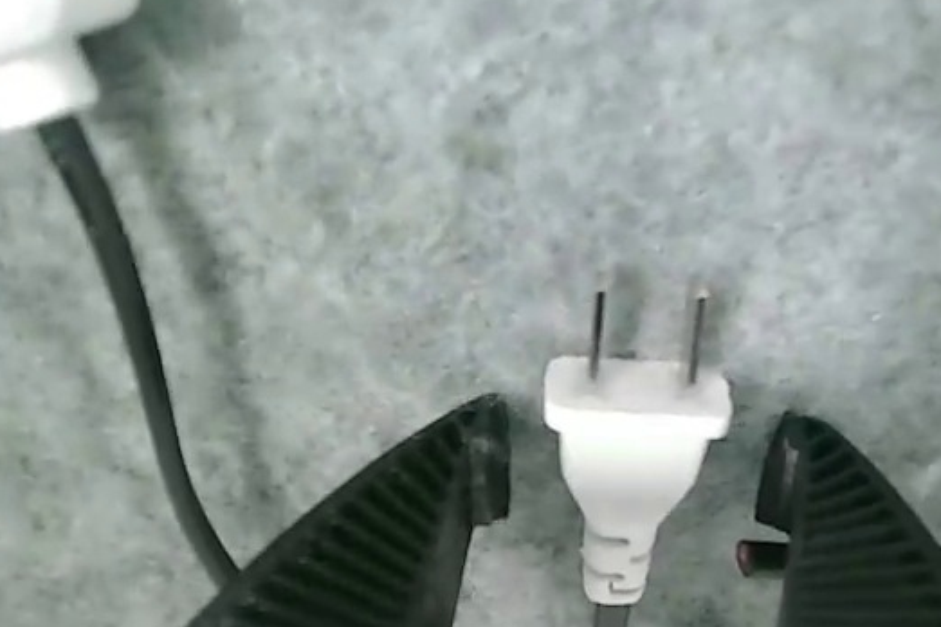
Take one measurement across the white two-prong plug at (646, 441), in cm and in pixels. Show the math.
True span: about 2.5 cm
Edges: (560, 461), (729, 422)
Span in the image = sqrt((729 - 560)^2 + (461 - 422)^2) = 173 px
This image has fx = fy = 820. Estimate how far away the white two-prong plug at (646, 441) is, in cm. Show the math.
Distance from the camera = focal length * true span / span in the image = 820 * 2.5 / 173 = 11.8 cm
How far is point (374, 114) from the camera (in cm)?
10.5
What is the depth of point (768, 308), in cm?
11.8
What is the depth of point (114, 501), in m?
0.135
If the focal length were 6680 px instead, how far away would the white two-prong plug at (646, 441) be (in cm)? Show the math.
Distance from the camera = focal length * true span / span in the image = 6680 * 2.5 / 173 = 96.5 cm
